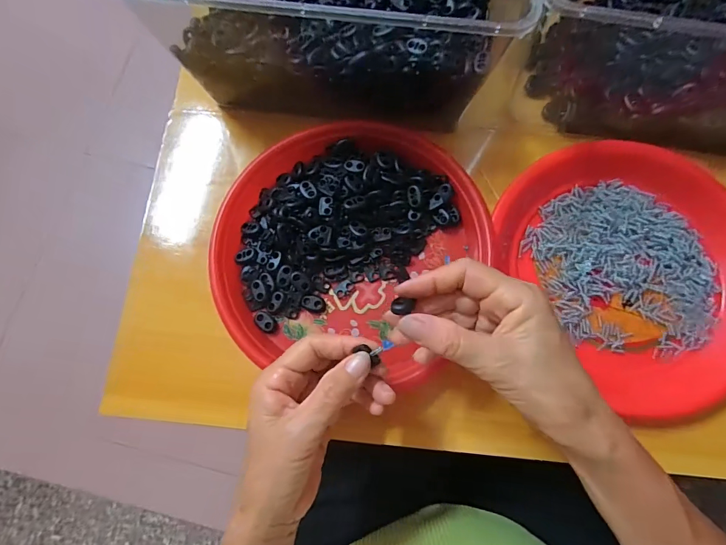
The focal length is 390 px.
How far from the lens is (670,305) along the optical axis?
339 mm

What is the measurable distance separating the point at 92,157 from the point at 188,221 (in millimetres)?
1555

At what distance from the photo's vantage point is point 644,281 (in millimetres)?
341

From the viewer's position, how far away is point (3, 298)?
1318 mm

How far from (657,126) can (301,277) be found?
13.75 inches

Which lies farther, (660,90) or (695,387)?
(660,90)

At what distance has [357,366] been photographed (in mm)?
245

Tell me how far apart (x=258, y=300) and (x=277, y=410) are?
0.402 feet

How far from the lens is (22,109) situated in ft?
4.580

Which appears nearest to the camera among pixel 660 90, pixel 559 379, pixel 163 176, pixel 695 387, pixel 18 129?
pixel 559 379

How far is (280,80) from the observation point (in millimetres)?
409

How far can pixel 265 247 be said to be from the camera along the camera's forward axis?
35.3 centimetres

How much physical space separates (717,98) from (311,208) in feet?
1.258

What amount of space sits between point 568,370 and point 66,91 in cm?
201.2

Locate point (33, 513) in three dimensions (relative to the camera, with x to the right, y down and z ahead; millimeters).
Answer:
(-655, 478, 776)

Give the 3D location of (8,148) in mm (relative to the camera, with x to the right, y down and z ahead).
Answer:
(-1195, -419, 1315)

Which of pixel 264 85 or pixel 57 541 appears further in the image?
pixel 57 541

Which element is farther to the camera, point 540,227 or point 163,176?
point 163,176

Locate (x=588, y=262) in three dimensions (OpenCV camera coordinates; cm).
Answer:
(19.8, -0.9, 34.2)

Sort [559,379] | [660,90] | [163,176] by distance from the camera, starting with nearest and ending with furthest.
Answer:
1. [559,379]
2. [660,90]
3. [163,176]

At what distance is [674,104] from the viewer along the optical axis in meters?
0.345

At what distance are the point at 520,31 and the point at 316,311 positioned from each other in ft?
0.828

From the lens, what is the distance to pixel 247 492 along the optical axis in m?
0.233
